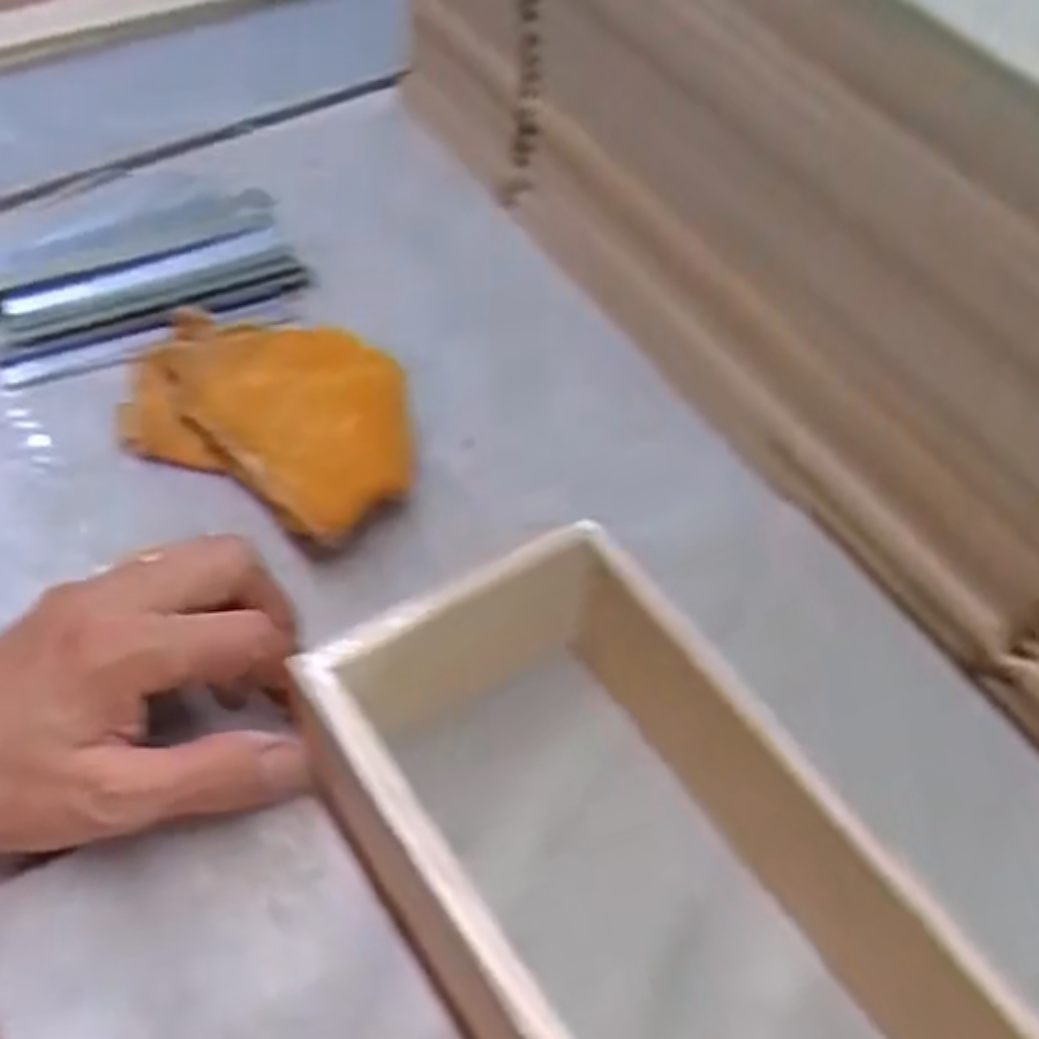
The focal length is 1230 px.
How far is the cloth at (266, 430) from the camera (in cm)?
45.6
